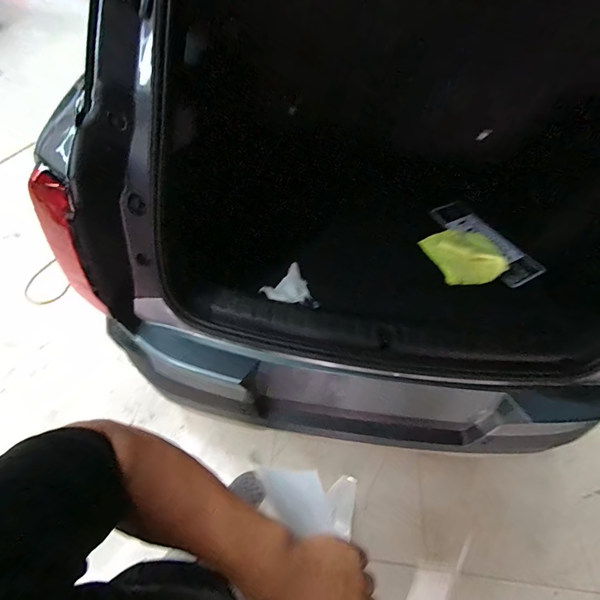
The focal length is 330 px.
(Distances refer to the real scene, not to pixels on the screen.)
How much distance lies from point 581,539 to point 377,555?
0.79m

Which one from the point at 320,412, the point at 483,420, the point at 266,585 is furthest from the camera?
the point at 320,412

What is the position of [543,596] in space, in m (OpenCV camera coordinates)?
(0.801, 0.977, 1.080)

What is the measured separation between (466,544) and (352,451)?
0.54 meters

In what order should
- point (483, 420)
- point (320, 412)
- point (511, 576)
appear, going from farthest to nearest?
1. point (511, 576)
2. point (320, 412)
3. point (483, 420)

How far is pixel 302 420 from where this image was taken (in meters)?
0.99

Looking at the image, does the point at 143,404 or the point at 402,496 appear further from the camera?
the point at 143,404

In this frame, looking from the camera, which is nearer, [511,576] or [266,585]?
[266,585]

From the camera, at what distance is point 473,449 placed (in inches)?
35.36

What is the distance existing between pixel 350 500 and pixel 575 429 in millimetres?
763

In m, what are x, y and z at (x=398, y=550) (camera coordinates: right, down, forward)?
(0.358, 0.906, 1.187)

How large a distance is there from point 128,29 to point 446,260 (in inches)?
35.52

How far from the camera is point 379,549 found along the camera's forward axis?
1183 mm

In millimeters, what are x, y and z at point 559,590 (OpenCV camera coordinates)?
(853, 957, 1078)

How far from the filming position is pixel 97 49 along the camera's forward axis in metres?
0.52

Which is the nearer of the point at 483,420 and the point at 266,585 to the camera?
the point at 266,585

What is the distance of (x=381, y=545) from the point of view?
118.6 cm

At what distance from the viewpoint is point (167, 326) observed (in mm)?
829

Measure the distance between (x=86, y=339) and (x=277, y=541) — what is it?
5.691 feet

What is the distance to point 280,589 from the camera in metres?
0.29

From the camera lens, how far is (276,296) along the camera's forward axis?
88.0cm

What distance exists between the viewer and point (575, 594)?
1.07 metres

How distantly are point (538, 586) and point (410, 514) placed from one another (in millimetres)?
433
